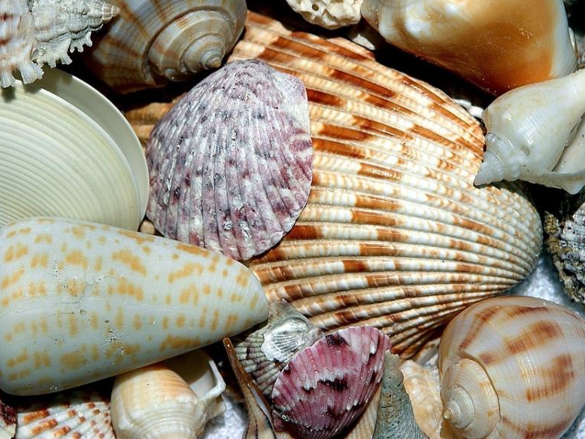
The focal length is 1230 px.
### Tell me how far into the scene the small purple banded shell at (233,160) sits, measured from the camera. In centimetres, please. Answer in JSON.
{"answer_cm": 24.8}

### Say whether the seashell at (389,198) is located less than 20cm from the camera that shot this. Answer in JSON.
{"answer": false}

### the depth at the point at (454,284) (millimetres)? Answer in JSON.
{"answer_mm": 245}

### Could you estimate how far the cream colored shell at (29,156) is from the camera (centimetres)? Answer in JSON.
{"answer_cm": 24.6}

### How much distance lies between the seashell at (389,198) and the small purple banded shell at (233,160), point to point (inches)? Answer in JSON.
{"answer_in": 1.3}

